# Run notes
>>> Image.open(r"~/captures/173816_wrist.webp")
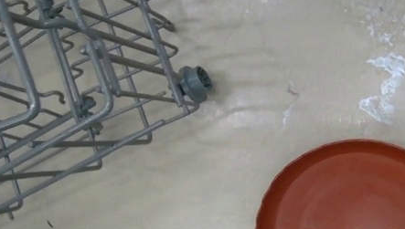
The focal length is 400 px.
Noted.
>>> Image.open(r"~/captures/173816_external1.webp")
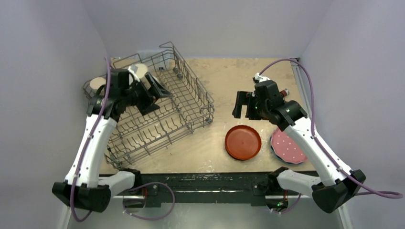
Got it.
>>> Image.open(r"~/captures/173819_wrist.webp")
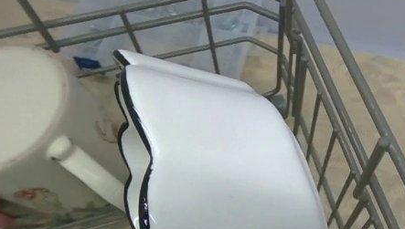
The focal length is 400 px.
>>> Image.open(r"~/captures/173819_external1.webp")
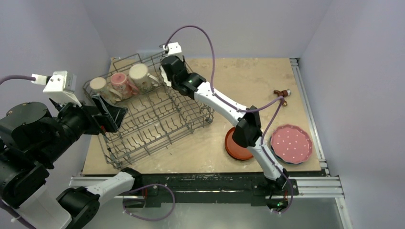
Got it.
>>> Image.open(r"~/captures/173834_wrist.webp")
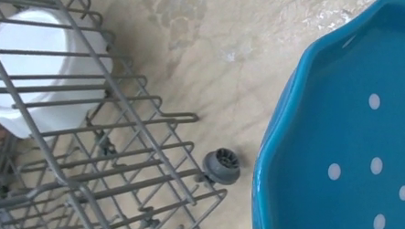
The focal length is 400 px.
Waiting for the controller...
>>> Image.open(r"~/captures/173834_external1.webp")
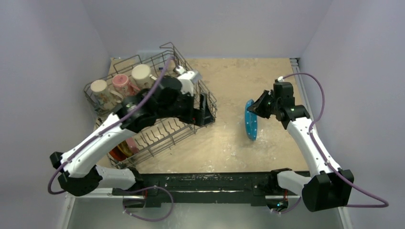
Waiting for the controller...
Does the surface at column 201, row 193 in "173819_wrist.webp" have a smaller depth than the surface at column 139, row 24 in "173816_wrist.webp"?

Yes

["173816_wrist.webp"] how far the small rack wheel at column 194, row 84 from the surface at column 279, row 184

4.5 in

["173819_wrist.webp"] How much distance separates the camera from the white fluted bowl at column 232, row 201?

3.5 in

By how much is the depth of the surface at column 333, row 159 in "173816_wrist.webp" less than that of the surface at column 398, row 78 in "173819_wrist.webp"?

4.6 in

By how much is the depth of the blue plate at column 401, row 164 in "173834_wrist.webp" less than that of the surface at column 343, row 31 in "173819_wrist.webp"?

11.3 in

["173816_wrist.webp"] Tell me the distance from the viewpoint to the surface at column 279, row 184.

12.9 in

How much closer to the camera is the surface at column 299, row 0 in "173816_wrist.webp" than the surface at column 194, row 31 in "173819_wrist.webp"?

3.9 in

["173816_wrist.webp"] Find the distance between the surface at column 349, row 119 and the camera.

13.1 in

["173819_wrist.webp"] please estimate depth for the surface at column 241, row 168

3.6 in

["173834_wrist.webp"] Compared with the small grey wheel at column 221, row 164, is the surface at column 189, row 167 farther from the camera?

Yes

